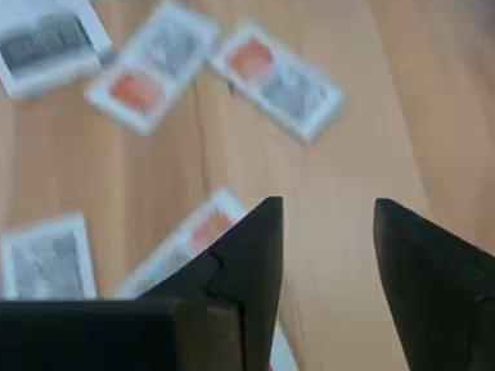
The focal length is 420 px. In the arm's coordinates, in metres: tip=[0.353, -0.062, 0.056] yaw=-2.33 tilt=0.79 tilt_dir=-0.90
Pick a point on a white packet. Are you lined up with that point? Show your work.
White packet: pixel (136, 91)
Going straight down, the gripper lands at: (291, 255)
Error right in the image ≈ -0.072 m
Error up in the image ≈ 0.071 m
Image right, in the arm's axes = (cos(yaw), sin(yaw)) = (cos(-2.33), sin(-2.33)) = (-0.688, -0.725)
Image up, in the arm's axes = (-sin(yaw), cos(yaw)) = (0.725, -0.688)
Move = error right × image right + error up × image up = -0.072 × (-0.688, -0.725) + 0.071 × (0.725, -0.688) = (0.101, 0.003) m
Target = tip + move = (0.353, -0.062) + (0.101, 0.003) = (0.454, -0.059) m
Distance to move = √(0.101² + 0.003²) = 0.101 m
Lined up (within 0.02 m)? 0.101 ≥ 0.02, so no
